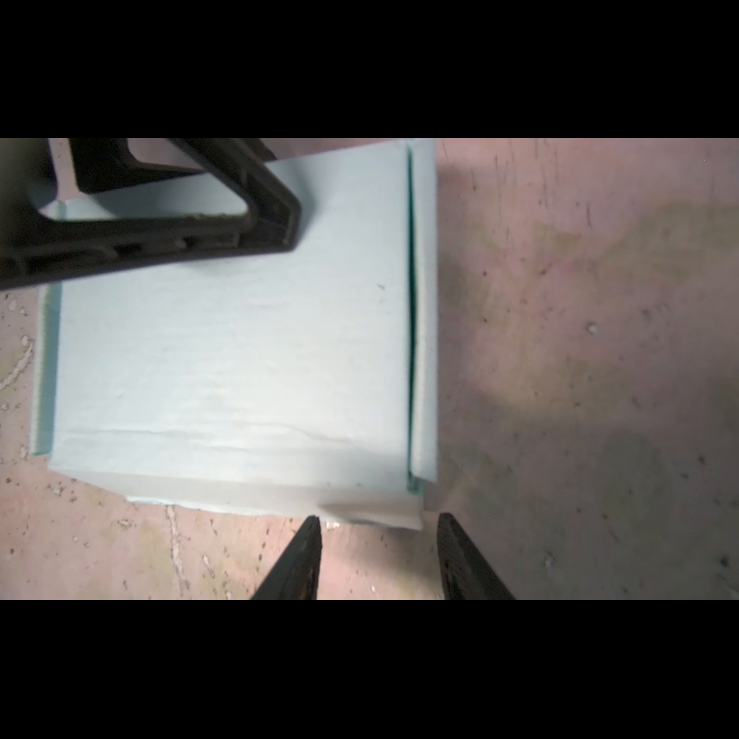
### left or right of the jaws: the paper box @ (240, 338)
From the hand's current position, the paper box @ (240, 338) is to the left.

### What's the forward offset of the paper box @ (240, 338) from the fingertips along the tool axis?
The paper box @ (240, 338) lies ahead of the gripper tips, along the gripper axis, by 2.4 cm.

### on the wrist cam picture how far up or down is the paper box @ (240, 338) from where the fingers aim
The end-effector-frame vertical offset from the gripper line to the paper box @ (240, 338) comes out to 5.9 cm up.

